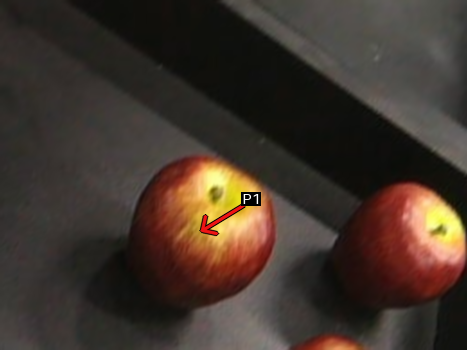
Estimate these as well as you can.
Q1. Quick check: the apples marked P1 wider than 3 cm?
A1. Yes

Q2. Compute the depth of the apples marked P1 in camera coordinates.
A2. Roughly 45 cm

